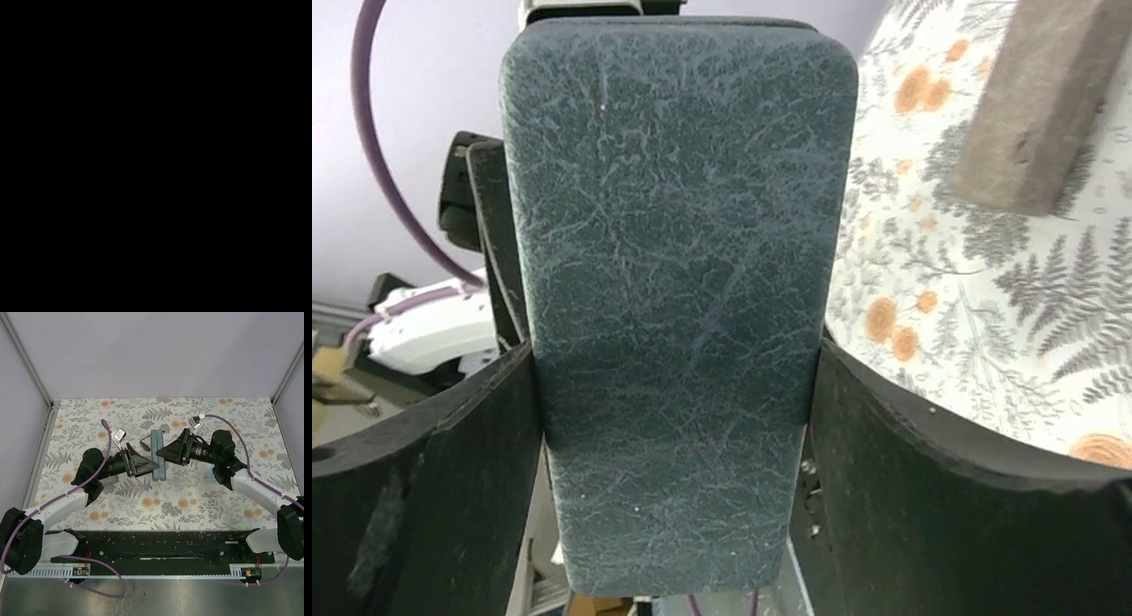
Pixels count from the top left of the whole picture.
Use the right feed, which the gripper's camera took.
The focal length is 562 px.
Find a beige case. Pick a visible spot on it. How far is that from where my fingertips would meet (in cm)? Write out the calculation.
Where the fingertips would meet: pixel (673, 351), depth ≈ 14.9 cm
Beige case: pixel (1039, 89), depth ≈ 34.5 cm
Forward = object depth - fingertip depth = 34.5 - 14.9 = 19.6 cm
Right of the fingertips ≈ 22.6 cm
Down from the fingertips ≈ -13.8 cm
Total distance = sqrt(forward^2 + right^2 + down^2) = sqrt(19.6^2 + 22.6^2 + (-13.8)^2) = 32.9 cm
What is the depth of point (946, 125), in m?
0.468
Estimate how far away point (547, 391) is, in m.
0.126
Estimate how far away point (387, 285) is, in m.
0.479
